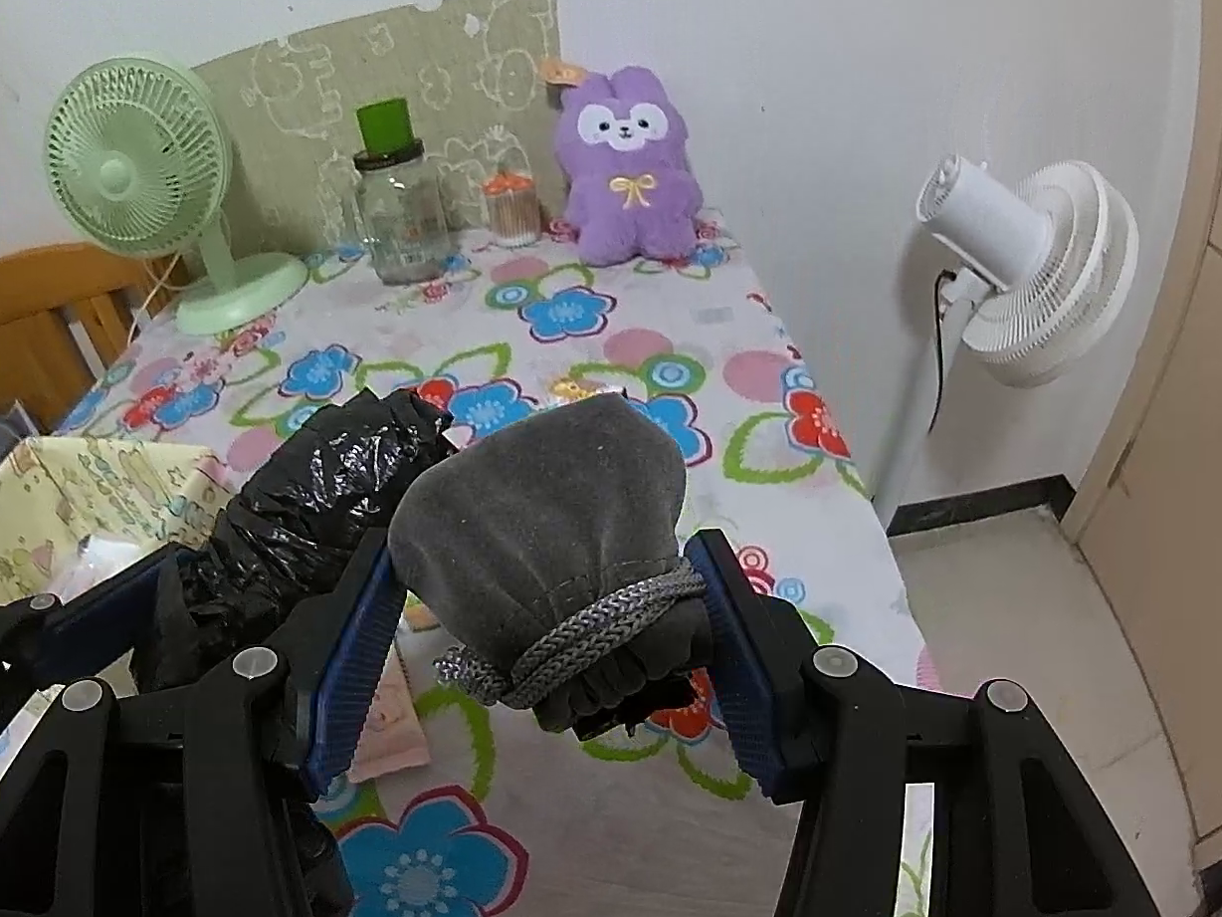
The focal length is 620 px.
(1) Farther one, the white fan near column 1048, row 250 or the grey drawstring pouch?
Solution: white fan
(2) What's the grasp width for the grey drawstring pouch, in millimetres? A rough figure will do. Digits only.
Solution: 44
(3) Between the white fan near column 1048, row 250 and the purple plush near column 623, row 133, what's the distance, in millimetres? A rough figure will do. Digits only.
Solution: 493
